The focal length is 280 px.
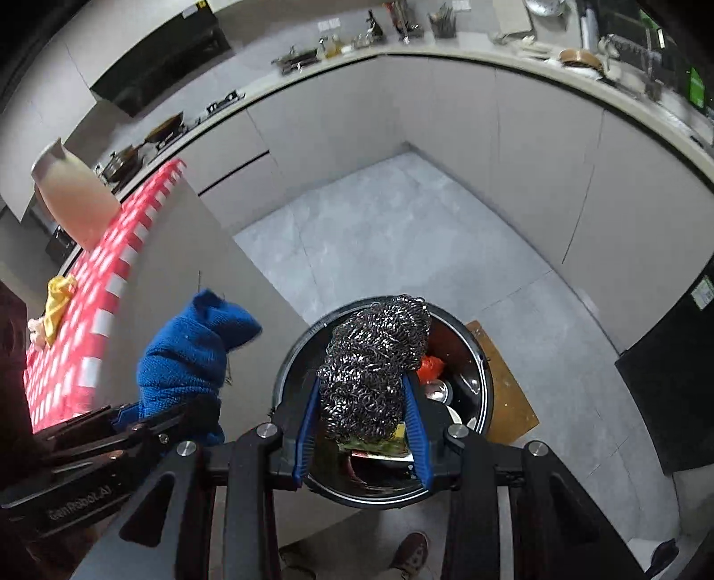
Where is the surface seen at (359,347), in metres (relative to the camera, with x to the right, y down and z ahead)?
(0.000, 0.017, 0.119)

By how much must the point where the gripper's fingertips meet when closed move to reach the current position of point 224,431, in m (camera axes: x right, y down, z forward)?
(-0.183, 0.131, 0.180)

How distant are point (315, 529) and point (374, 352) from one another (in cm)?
43.4

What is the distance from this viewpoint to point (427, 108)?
44.10 inches

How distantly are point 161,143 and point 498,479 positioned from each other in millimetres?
2097

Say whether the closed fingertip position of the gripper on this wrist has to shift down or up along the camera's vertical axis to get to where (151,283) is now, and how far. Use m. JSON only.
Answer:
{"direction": "up", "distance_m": 0.068}

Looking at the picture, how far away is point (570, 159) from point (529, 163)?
211mm

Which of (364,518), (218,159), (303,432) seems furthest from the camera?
(218,159)

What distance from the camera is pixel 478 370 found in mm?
255

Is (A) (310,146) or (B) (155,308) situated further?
(A) (310,146)

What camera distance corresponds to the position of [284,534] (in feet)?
0.910

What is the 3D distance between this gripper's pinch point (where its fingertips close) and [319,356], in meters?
0.227

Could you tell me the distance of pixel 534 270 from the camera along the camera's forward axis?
0.990 meters

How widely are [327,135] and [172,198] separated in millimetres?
1362

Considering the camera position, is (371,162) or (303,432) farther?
(371,162)

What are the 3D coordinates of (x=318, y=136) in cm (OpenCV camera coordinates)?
(-25.2, -104.5, 143.7)

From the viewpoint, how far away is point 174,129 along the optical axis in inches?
47.14

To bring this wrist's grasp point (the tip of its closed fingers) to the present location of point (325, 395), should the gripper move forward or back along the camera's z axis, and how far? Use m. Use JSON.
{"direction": "back", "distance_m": 0.021}

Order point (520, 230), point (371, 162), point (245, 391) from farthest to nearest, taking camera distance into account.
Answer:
point (371, 162) → point (520, 230) → point (245, 391)

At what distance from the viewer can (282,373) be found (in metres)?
0.319

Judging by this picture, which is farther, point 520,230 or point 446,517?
point 520,230

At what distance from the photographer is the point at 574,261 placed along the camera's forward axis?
782 mm

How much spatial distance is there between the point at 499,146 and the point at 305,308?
109.7 cm

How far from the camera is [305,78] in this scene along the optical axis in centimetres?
113.1

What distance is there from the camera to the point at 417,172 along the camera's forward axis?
153.3cm

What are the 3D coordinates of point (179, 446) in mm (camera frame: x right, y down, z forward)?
(-54, 42, 62)

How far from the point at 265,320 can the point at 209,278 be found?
214 mm
